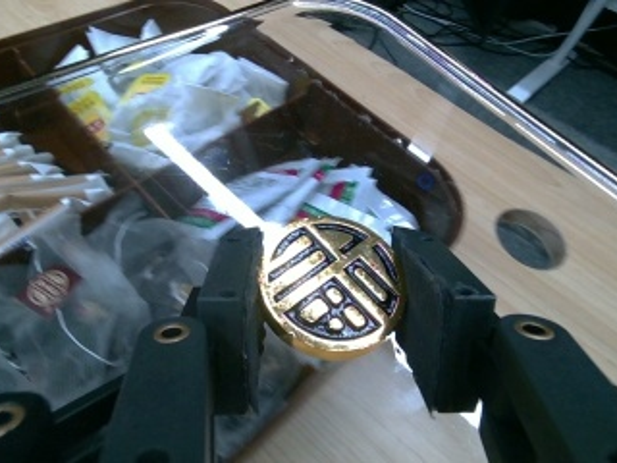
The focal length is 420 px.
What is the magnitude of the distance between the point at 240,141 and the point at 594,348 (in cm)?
24.1

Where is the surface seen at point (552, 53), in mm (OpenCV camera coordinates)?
(947, -694, 1660)

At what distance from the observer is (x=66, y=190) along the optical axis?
0.623ft

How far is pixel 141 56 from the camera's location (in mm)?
267

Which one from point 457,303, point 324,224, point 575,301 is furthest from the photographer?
point 575,301

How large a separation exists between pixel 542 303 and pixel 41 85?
0.332 meters

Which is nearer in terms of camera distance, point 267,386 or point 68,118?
point 267,386

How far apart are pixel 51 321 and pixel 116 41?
7.59 inches

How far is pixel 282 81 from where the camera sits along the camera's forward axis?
10.62 inches

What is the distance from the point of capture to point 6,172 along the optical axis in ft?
0.656

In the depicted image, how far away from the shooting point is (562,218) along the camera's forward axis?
308 millimetres

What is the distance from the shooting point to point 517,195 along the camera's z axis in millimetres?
314

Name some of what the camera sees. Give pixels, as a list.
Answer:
- gold knob (330, 288)

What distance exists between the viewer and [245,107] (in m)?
0.265

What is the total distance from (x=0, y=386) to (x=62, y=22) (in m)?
0.215

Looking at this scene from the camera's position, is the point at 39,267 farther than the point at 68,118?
No

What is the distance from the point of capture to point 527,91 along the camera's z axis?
1484mm

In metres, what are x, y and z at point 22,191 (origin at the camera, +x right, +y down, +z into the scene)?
(-0.131, -0.018, 0.186)
